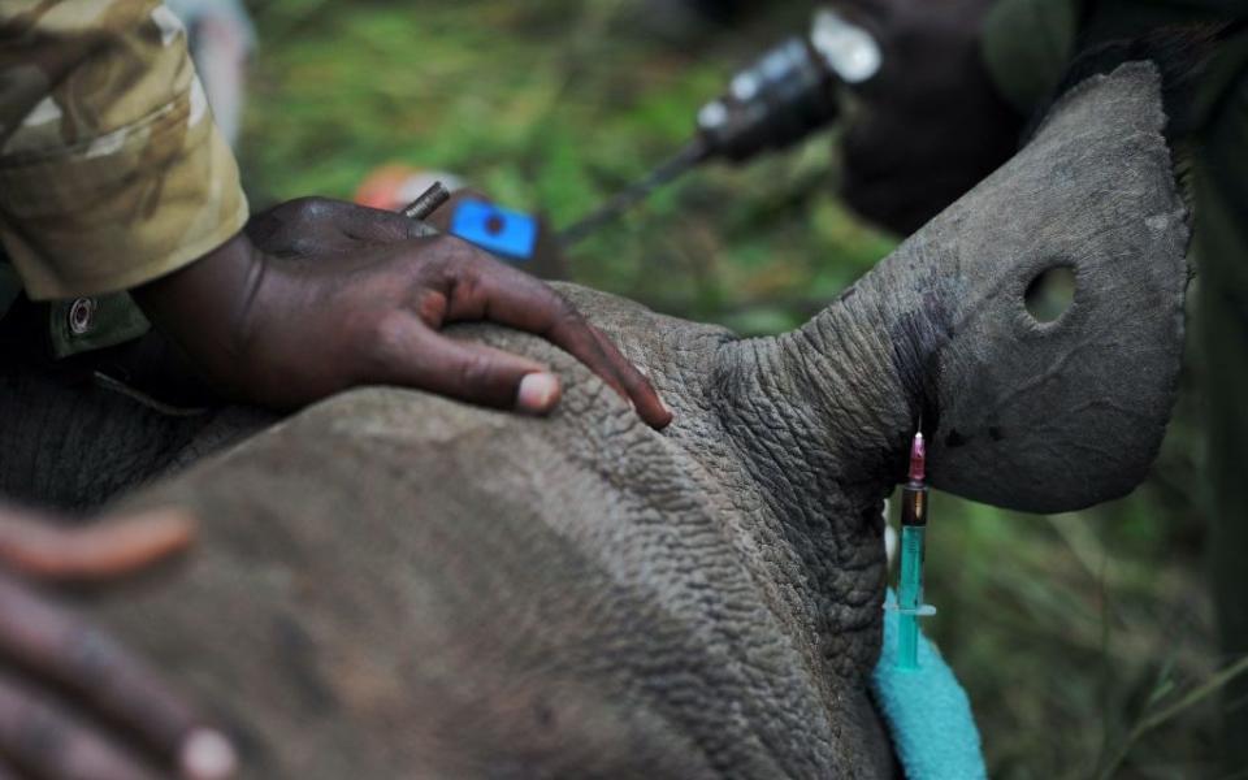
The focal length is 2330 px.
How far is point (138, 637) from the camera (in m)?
0.72
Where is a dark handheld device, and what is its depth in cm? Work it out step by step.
Position in the image: (763, 105)
Edge pixels: (563, 243), (870, 35)
Size in pixels = √((870 - 563)² + (243 - 35)²) = 371 px
Real size ≈ 23.0 cm
Depth = focal length · real size / size in pixels = 2330 · 23.0 / 371 = 144.4 cm
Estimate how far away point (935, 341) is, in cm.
96.6
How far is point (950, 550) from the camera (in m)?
1.61
